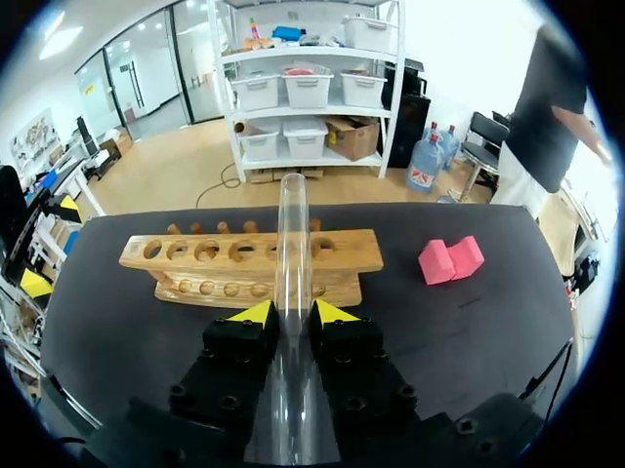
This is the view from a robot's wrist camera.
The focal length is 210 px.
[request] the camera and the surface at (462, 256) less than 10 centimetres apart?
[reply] no
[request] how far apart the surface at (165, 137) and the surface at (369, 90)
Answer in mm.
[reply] around 3029 millimetres
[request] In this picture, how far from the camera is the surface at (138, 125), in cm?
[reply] around 298.5 centimetres
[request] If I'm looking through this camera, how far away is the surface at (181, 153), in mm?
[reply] around 2112 millimetres
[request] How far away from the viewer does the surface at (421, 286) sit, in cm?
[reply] around 21.2 centimetres
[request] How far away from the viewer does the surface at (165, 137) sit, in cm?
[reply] around 254.9 centimetres
